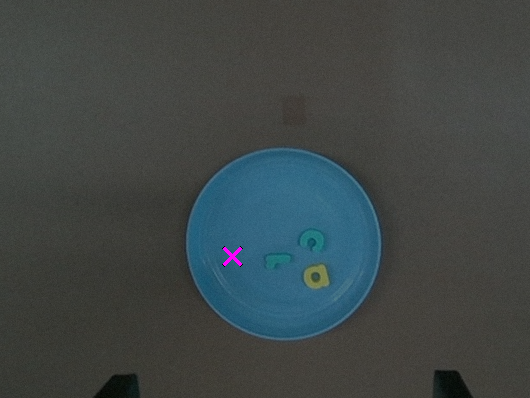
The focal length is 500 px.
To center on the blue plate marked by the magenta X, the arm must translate left.
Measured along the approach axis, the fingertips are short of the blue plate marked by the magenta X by 35 cm.
